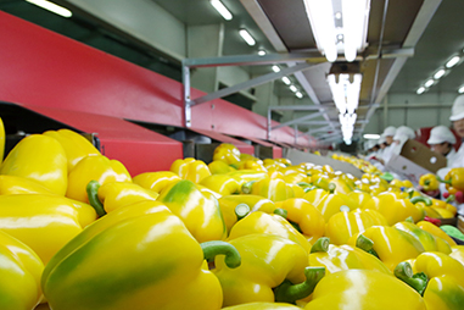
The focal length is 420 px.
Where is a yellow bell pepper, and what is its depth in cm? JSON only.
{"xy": [133, 277], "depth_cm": 25.4}
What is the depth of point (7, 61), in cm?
82.4
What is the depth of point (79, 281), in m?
0.244
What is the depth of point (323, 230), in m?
0.586
